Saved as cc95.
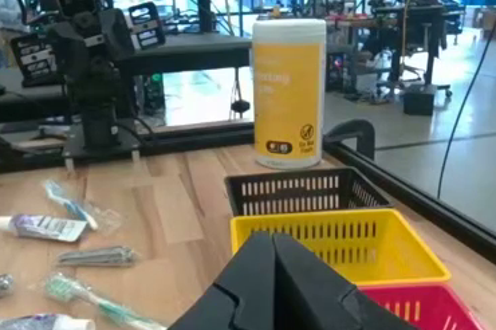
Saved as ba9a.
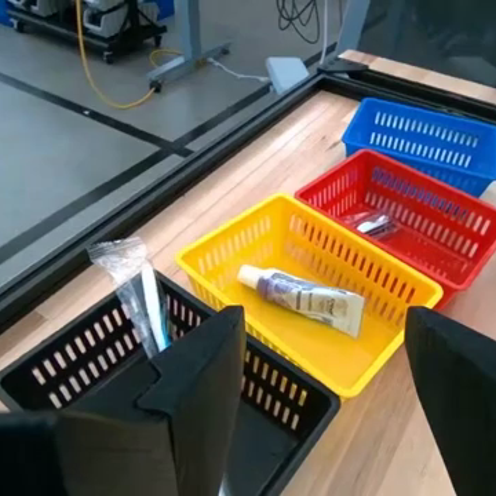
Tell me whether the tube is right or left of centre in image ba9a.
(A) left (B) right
(B) right

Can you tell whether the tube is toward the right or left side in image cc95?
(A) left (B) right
(A) left

